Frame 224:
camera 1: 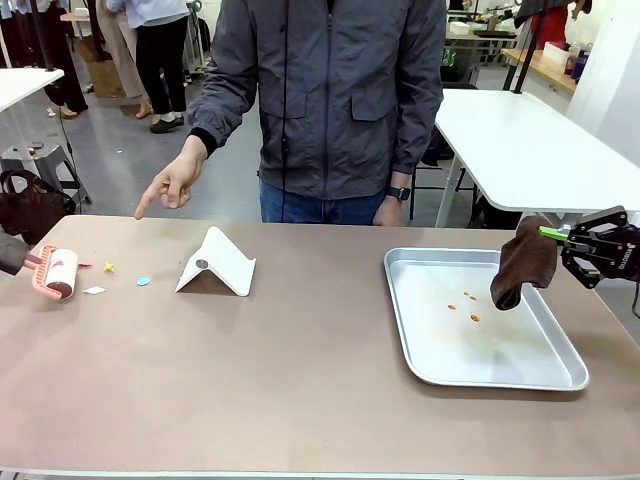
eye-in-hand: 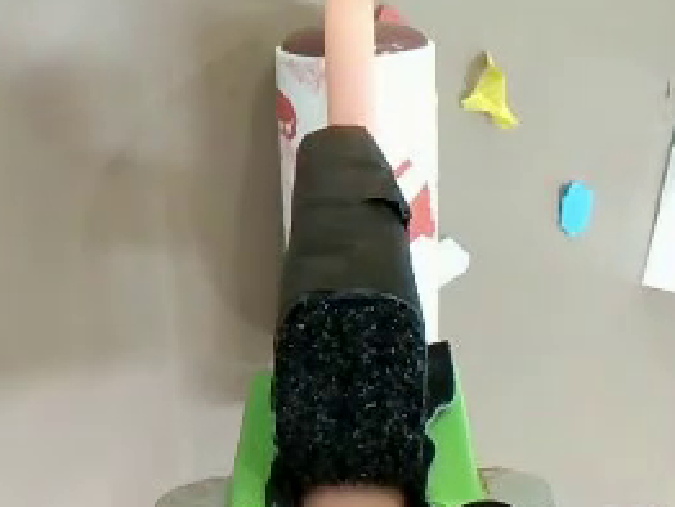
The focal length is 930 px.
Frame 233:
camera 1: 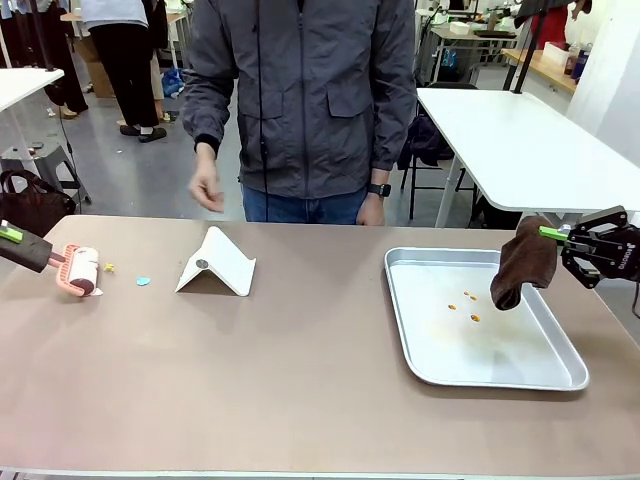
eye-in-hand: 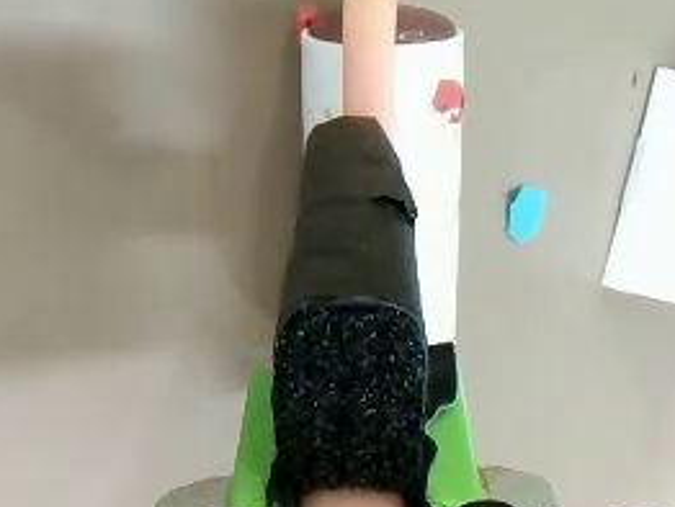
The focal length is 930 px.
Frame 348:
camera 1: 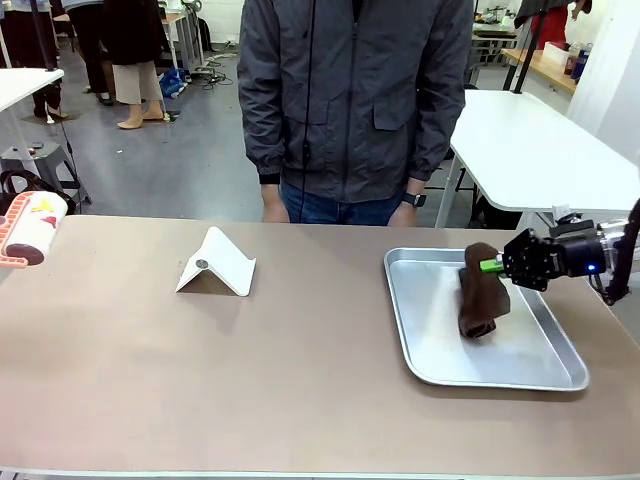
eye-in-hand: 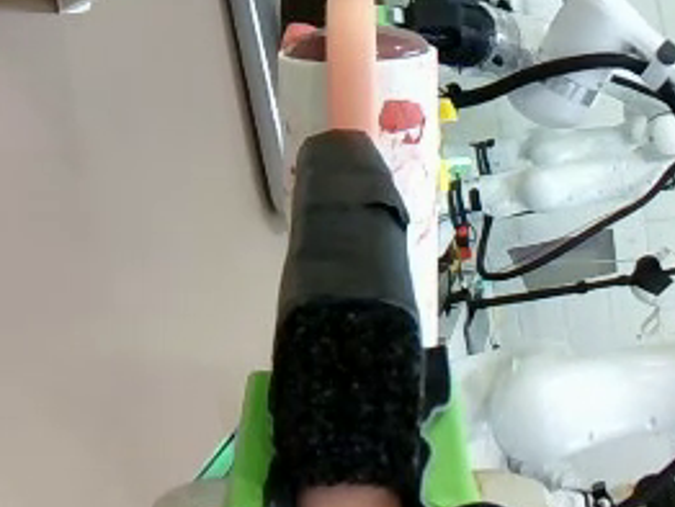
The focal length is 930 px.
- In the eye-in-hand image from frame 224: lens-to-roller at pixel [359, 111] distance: 18.8cm
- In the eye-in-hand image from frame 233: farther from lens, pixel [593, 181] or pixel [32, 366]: Pixel [593, 181]
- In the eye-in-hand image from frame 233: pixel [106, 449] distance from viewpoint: 26.2cm
